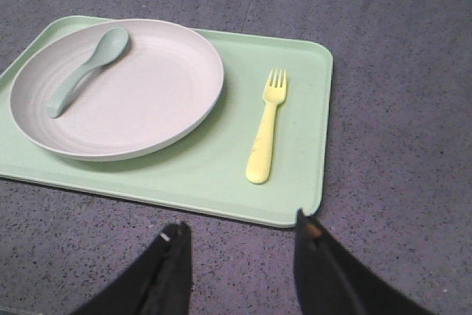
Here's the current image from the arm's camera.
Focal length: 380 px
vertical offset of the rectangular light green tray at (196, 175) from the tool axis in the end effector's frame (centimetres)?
Down 8.6 cm
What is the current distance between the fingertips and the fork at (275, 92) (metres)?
0.334 m
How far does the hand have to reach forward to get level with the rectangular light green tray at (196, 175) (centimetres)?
23.4 cm
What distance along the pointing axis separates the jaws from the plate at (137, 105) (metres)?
0.315 m
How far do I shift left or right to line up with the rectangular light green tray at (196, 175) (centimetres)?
Left 3.9 cm
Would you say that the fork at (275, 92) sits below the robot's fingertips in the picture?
No
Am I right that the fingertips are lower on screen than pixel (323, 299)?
No
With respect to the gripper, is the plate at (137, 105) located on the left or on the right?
Left
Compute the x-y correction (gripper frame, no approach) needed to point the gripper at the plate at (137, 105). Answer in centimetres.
Left 11.1 cm / down 3.9 cm
